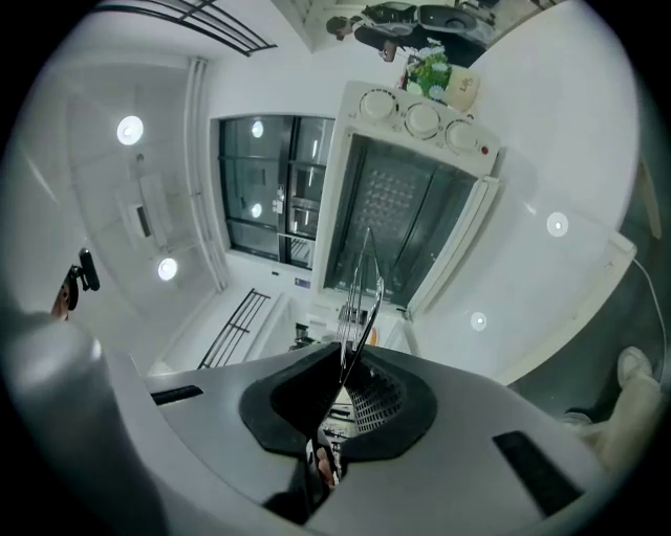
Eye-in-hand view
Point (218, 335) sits 330 centimetres from the camera.
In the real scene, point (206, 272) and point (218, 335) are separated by 231 centimetres, point to point.
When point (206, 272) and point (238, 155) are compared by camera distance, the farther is point (206, 272).
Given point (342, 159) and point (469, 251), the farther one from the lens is point (469, 251).
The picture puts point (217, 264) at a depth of 403 centimetres.
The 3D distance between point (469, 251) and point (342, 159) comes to 27 centimetres.
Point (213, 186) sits 294 centimetres from the camera.
